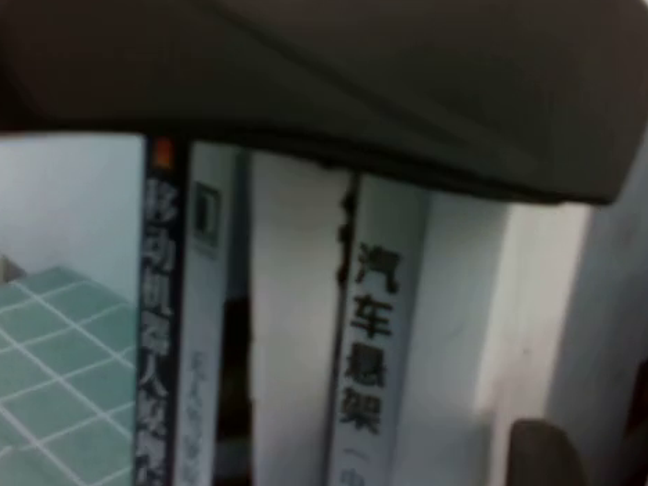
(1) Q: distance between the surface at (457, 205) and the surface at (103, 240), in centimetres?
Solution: 54.5
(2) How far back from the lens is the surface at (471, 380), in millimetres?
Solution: 125
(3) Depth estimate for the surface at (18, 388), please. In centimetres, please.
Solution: 52.0
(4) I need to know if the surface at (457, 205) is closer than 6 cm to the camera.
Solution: no
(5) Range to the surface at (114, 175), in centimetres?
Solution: 60.0
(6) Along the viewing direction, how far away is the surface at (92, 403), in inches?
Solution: 20.0
